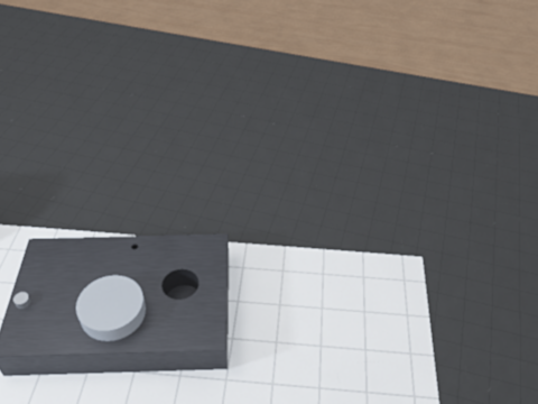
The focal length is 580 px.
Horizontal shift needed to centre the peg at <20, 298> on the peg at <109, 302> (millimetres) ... 78 millimetres
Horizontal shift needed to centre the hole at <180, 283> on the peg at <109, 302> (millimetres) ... 60 millimetres
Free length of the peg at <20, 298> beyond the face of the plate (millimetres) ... 7 millimetres
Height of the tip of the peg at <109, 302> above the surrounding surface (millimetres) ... 16 millimetres
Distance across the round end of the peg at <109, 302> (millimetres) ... 53 millimetres
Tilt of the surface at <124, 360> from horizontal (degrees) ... 90 deg
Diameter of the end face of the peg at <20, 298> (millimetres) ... 12 millimetres
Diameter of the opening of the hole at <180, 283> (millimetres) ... 32 millimetres
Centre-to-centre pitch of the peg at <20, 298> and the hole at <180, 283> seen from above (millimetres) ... 132 millimetres
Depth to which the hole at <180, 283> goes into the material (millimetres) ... 25 millimetres
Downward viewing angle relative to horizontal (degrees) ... 47 deg
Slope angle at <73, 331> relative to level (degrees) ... 0 deg
